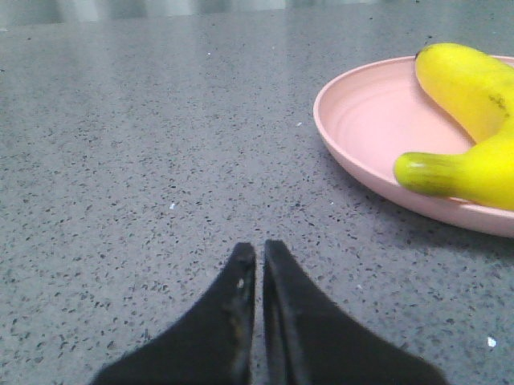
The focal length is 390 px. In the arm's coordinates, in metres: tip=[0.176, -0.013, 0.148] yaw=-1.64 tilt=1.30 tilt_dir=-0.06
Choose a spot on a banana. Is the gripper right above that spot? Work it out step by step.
Banana: pixel (470, 128)
Going straight down, the gripper lands at: (255, 366)
Error right in the image ≈ 0.130 m
Error up in the image ≈ 0.137 m
Image right, in the arm's axes = (cos(yaw), sin(yaw)) = (cos(-1.64), sin(-1.64)) = (-0.069, -0.998)
Image up, in the arm's axes = (-sin(yaw), cos(yaw)) = (0.998, -0.069)
Move = error right * image right + error up * image up = 0.130 * (-0.069, -0.998) + 0.137 * (0.998, -0.069) = (0.128, -0.139) m
Target = tip + move = (0.176, -0.013) + (0.128, -0.139) = (0.304, -0.152) m
Length of the move = sqrt(0.128^2 + (-0.139)^2) = 0.189 m
Lined up (within 0.02 m)? 0.189 >= 0.02, so no
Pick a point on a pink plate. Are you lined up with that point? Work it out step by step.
Pink plate: pixel (361, 136)
Going straight down, the gripper lands at: (255, 366)
Error right in the image ≈ 0.072 m
Error up in the image ≈ 0.156 m
Image right, in the arm's axes = (cos(yaw), sin(yaw)) = (cos(-1.64), sin(-1.64)) = (-0.069, -0.998)
Image up, in the arm's axes = (-sin(yaw), cos(yaw)) = (0.998, -0.069)
Move = error right * image right + error up * image up = 0.072 * (-0.069, -0.998) + 0.156 * (0.998, -0.069) = (0.151, -0.083) m
Target = tip + move = (0.176, -0.013) + (0.151, -0.083) = (0.327, -0.096) m
Length of the move = sqrt(0.151^2 + (-0.083)^2) = 0.172 m
Lined up (within 0.02 m)? 0.172 >= 0.02, so no
